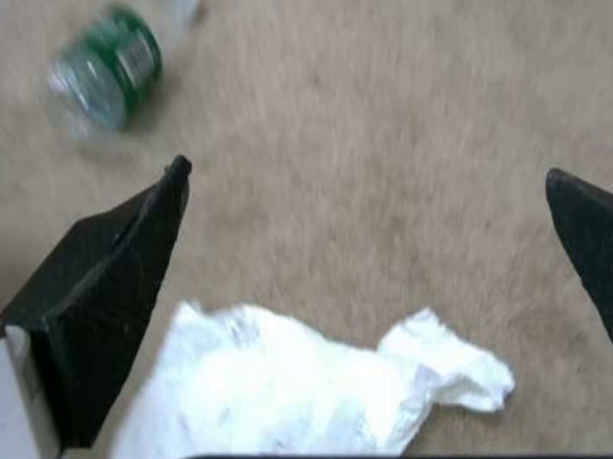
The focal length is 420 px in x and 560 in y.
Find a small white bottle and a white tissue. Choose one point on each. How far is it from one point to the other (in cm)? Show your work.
Small white bottle: pixel (104, 75), depth: about 30.0 cm
White tissue: pixel (244, 380), depth: about 20.7 cm
Offset across the image: about 18.0 cm
Depth offset = 30.0 - 20.7 = 9.3 cm
Total distance = sqrt(offset across the image^2 + depth offset^2) = sqrt(18.0^2 + 9.3^2) = 20.3 cm
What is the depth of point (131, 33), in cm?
32.0
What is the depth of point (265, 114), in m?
0.32
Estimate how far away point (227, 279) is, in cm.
24.9
